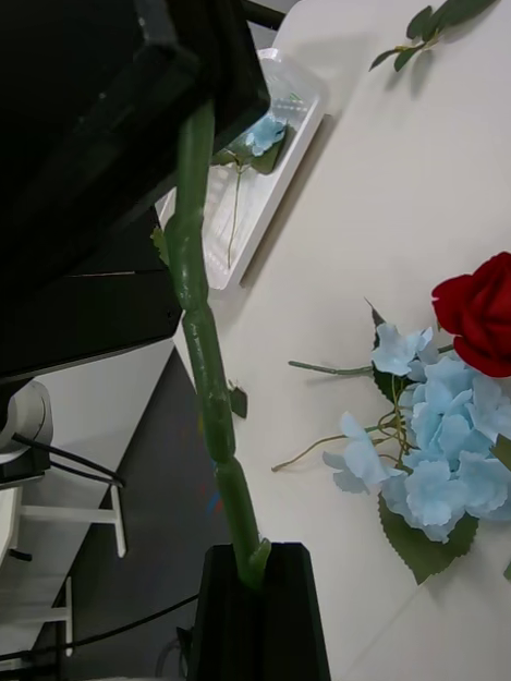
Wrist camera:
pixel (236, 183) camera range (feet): 2.8
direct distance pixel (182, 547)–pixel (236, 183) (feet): 6.4
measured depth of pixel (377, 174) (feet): 1.7
